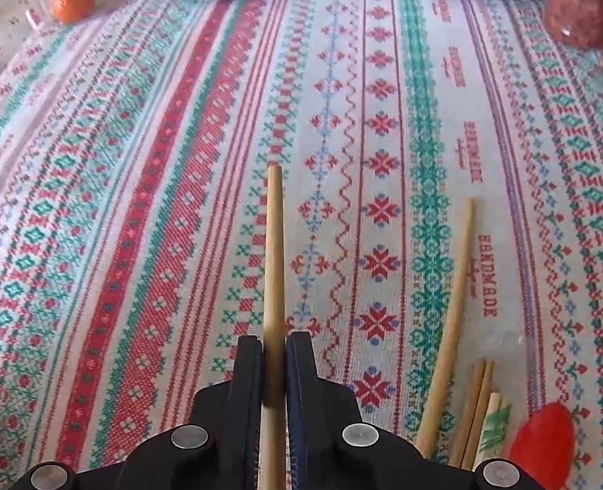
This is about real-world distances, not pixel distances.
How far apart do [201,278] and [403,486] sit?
0.507 feet

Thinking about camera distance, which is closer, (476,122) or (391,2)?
(476,122)

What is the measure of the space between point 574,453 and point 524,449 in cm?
2.4

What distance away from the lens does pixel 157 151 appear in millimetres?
252

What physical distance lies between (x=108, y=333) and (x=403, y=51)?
24.3 cm

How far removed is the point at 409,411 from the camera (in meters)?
0.164

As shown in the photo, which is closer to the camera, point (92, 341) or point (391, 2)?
point (92, 341)

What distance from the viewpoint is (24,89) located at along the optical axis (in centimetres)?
31.2

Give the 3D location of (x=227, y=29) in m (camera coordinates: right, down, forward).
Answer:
(-0.054, -0.161, 0.309)

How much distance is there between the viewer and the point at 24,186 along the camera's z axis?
25.2 cm

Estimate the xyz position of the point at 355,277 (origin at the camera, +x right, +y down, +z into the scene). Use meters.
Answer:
(0.024, 0.014, 0.198)

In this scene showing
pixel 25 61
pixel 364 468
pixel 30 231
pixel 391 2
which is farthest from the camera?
pixel 25 61

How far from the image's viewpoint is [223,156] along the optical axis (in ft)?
0.797

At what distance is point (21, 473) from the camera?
16.1cm

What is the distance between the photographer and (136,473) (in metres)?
0.064

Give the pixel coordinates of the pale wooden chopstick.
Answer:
(273, 254)

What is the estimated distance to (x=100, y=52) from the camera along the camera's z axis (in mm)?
321

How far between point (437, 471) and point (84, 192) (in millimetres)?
238
